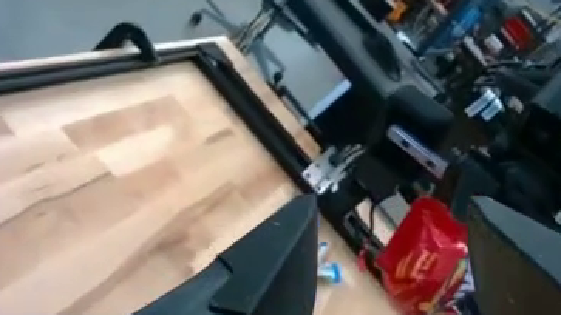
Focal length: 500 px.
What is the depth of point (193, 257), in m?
0.60
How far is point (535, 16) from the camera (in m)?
4.80
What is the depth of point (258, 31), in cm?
137.1
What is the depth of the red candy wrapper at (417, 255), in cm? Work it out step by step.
Actual span ~ 3.7 cm
Edge pixels: (391, 237), (460, 285)
Span in pixels = sqrt((460 - 391)**2 + (285 - 237)**2) = 84 px
Depth = focal length * actual span / span in pixels = 500 * 3.7 / 84 = 22.0 cm
